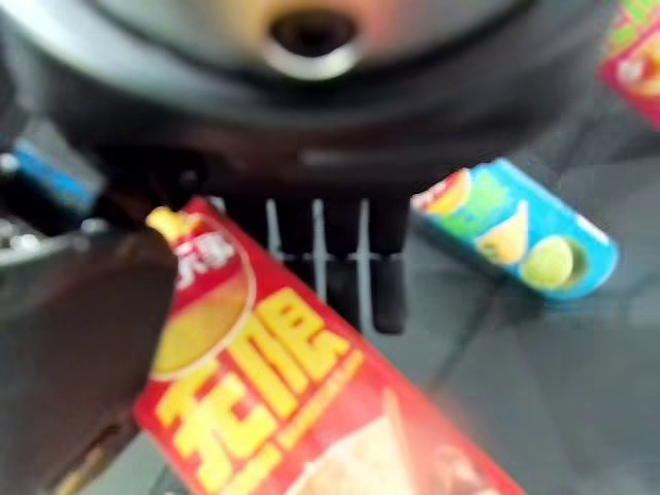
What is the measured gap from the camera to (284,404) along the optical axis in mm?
86

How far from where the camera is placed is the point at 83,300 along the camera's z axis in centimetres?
6.1

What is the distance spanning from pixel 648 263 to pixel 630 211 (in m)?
0.051

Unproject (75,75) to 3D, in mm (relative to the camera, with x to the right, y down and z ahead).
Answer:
(-37, -27, 45)

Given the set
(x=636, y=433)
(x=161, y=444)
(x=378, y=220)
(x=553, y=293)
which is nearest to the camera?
(x=161, y=444)

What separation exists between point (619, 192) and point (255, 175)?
1.055ft

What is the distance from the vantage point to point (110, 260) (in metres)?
0.065

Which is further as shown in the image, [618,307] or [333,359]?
[618,307]

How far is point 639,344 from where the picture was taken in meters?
0.193

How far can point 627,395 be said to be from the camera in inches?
7.35

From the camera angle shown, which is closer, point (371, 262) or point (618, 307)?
point (371, 262)

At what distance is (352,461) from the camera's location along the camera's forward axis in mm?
82

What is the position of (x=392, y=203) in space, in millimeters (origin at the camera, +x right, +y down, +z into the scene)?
(22, -19, 109)

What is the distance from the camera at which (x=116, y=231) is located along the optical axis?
66 mm

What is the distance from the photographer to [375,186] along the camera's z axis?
0.073m

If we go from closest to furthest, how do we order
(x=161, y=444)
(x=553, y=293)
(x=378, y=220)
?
(x=161, y=444) → (x=378, y=220) → (x=553, y=293)

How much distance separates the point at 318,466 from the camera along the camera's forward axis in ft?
0.269

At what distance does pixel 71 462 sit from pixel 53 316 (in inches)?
1.62

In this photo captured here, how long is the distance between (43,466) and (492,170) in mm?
258

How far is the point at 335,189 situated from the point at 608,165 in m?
0.331

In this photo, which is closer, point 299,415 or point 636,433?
point 299,415

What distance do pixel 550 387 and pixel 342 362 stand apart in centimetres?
22.9

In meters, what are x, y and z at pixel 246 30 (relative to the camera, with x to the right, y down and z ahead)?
(-0.011, -0.030, 0.041)
